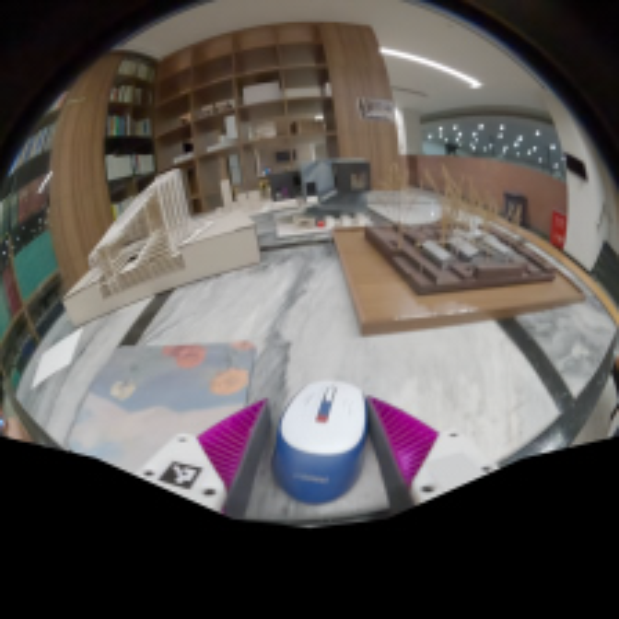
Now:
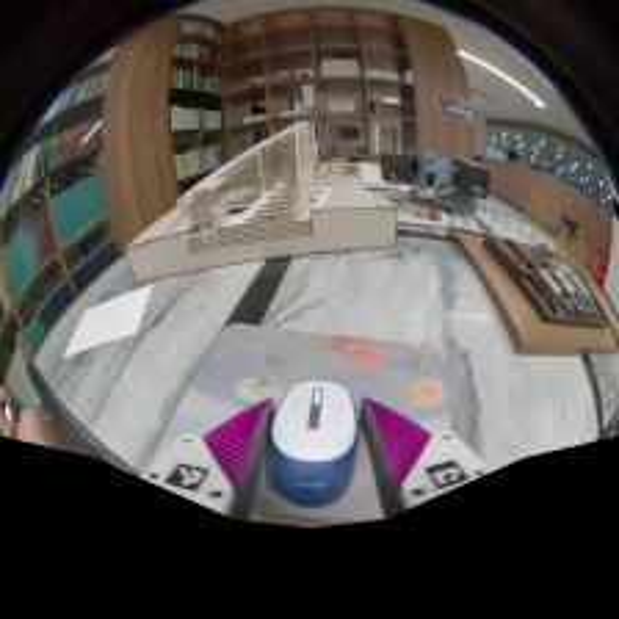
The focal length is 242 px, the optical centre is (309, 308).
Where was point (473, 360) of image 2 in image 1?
[294, 349]
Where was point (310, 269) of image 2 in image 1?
[183, 296]
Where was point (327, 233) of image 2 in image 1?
[196, 263]
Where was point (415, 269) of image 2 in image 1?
[272, 277]
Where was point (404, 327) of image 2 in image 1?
[234, 330]
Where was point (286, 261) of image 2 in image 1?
[169, 293]
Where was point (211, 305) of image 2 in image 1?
[111, 336]
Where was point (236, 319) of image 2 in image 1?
[123, 343]
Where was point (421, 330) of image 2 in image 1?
[248, 330]
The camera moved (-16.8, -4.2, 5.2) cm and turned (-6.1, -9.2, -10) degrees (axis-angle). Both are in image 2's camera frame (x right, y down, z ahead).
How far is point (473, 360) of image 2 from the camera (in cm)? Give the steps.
Match in image 1: (294, 349)
Lens distortion: too large to triangulate
Depth by eye ≈ 22.8 cm
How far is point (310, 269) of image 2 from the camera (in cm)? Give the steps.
Match in image 1: (183, 296)
Lens distortion: too large to triangulate
Depth by eye ≈ 40.4 cm
